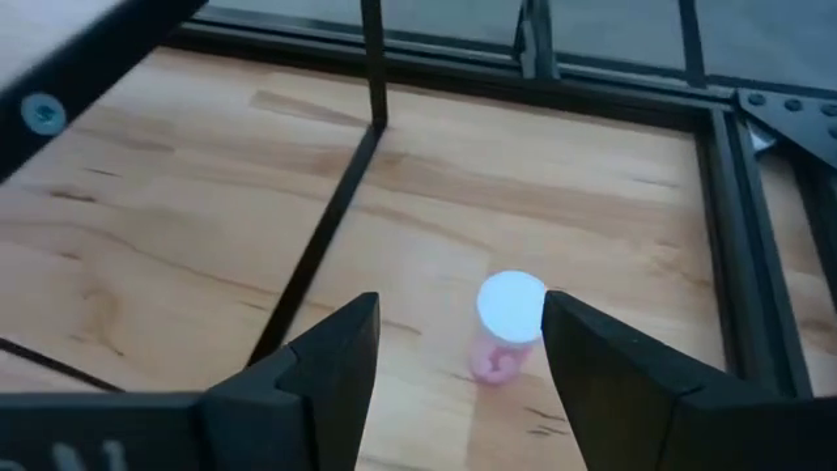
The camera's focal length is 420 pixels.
If they were matching objects, which would take up fewer pixels in this wrist-camera shot, the black shelf leg near (321,242) or the pink bottle near (505,327)? the black shelf leg
Which direction should the black frame rail near (733,249) be nudged, left or right, to bring it sideways toward the black shelf leg near (321,242) in the picture? left
Suppose a radar at the camera lens pinged once. Would the echo off the black frame rail near (733,249) arrive after the echo off the pink bottle near (505,327)? yes
From the viewpoint of someone facing the lens, which side is the black shelf leg near (321,242) on when compared to the pink bottle near (505,327), left or right? right
From the camera's view, which of left or right makes the statement 'the black frame rail near (733,249) lies to the ___ of the pink bottle near (505,327)' true? right
